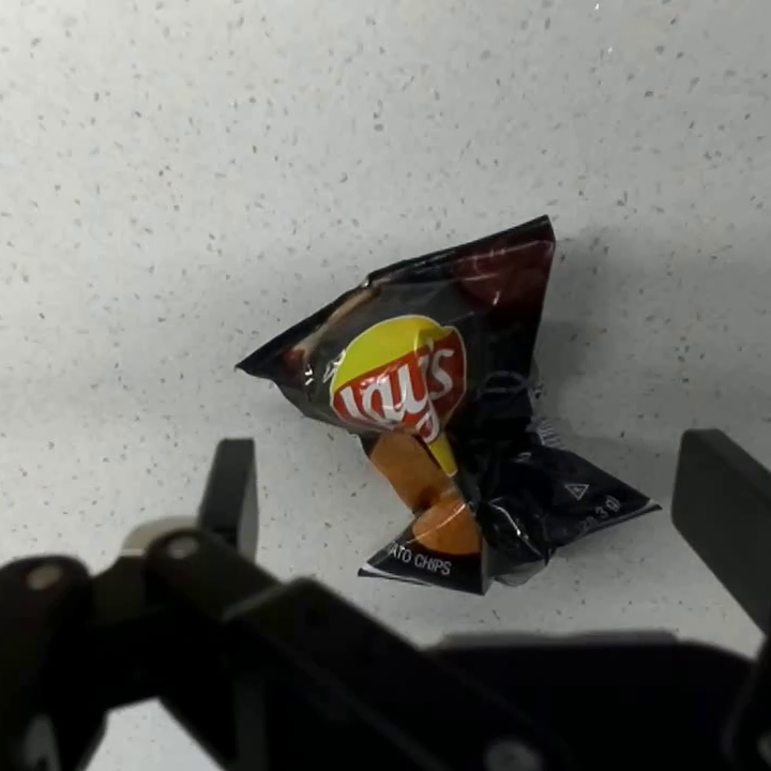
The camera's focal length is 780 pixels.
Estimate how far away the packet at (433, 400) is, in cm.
28.3
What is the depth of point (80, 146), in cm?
30.7
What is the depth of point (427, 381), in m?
0.268
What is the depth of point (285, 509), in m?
0.358
